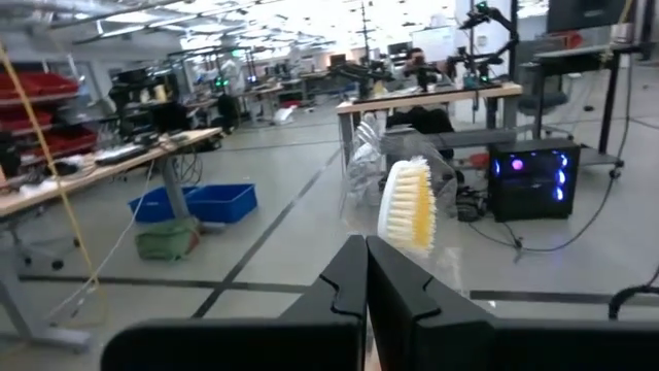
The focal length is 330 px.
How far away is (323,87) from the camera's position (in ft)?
18.934

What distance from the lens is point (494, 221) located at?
2.200m

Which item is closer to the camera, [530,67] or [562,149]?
[562,149]

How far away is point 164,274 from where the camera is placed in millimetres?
2144

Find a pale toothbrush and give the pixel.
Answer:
(409, 204)

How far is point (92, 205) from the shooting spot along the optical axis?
12.061 ft

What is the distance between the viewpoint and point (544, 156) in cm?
203.3

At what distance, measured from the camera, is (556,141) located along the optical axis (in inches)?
82.49

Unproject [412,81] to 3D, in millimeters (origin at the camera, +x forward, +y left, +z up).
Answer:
(2599, -626, 834)

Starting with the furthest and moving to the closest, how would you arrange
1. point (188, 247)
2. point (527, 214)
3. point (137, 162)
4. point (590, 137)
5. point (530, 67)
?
point (590, 137) → point (530, 67) → point (188, 247) → point (527, 214) → point (137, 162)

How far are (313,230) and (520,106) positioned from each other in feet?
6.851

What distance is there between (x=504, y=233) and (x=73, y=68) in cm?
548.6

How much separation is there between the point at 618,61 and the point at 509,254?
177.6 cm

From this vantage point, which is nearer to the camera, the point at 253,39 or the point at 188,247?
the point at 188,247

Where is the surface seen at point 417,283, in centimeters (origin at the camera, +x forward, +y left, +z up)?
(7.2, -1.8, -2.0)

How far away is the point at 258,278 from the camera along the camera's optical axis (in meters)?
1.953

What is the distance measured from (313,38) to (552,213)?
416.4 centimetres

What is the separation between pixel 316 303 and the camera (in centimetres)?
6.4
